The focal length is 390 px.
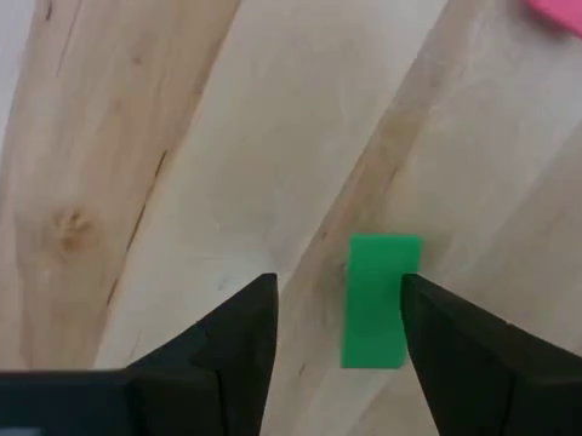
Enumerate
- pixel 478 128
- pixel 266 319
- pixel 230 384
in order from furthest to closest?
pixel 478 128
pixel 266 319
pixel 230 384

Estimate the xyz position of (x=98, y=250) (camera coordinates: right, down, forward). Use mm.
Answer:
(-57, 10, 119)

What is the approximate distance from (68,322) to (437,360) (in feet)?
0.37

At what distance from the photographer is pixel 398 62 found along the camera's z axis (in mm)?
101

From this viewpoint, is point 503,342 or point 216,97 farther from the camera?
point 216,97

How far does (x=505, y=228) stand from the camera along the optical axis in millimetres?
118

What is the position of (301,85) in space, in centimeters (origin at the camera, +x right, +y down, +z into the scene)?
(0.3, -3.5, 10.3)

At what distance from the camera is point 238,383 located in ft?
0.22

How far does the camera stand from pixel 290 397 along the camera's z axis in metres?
0.14

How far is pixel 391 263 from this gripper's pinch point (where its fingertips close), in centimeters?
1.8

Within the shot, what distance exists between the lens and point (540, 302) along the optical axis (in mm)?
128

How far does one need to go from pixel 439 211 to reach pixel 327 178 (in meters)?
0.04

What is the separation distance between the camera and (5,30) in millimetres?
98

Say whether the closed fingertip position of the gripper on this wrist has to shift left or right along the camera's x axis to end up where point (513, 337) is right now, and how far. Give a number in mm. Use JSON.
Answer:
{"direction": "right", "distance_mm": 25}

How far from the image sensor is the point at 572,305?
0.13m

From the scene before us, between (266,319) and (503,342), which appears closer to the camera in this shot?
(503,342)

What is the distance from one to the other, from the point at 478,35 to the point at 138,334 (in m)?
0.13

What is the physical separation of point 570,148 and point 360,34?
2.72 inches

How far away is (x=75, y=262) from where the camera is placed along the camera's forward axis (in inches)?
4.72

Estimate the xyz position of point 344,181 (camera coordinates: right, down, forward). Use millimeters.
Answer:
(16, -11, 112)

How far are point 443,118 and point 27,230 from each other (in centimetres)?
12.3

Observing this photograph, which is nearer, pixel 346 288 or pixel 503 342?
pixel 503 342

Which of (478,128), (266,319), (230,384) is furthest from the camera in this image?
(478,128)

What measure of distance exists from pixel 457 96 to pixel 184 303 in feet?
0.33

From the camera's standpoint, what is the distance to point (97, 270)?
0.12 meters

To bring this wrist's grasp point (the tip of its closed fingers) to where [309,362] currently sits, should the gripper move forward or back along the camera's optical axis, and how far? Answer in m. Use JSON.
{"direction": "forward", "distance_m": 0.026}

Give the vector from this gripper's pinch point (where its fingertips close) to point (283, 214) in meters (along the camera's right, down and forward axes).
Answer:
(-0.016, -0.021, 0.007)
